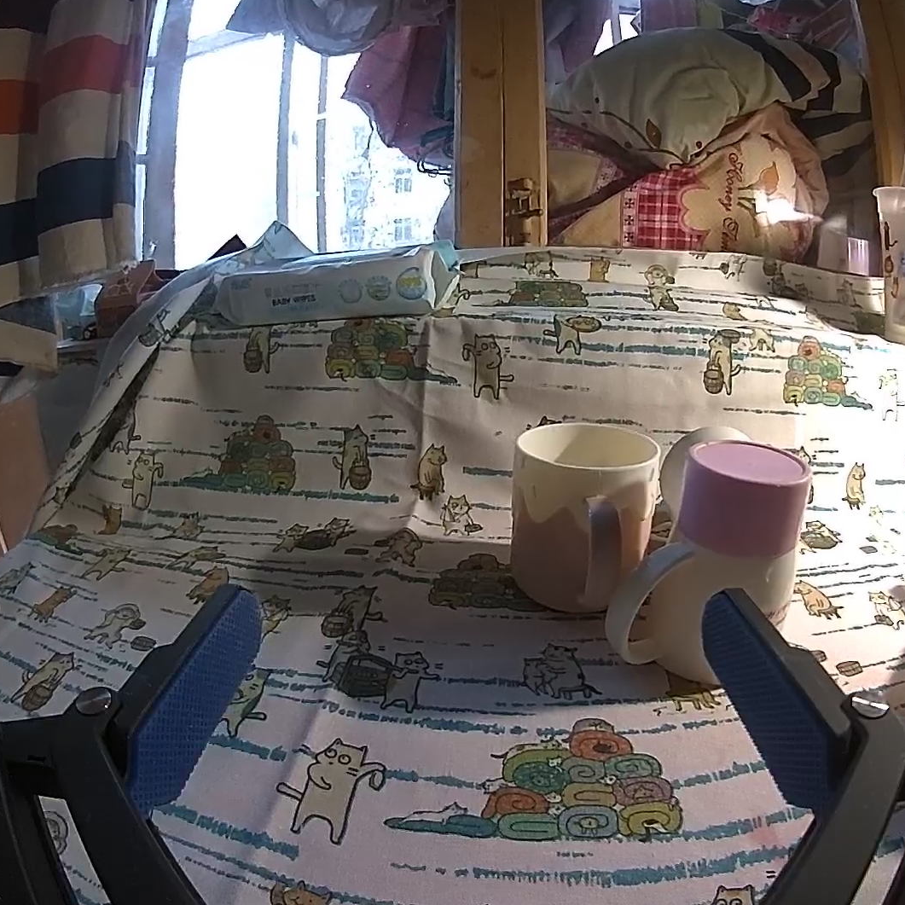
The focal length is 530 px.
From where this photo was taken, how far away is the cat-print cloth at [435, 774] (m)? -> 0.178 m
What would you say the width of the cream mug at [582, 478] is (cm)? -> 7.6 cm
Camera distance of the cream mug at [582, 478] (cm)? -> 25.5 cm
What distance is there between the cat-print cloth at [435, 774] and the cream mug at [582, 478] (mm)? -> 154 mm
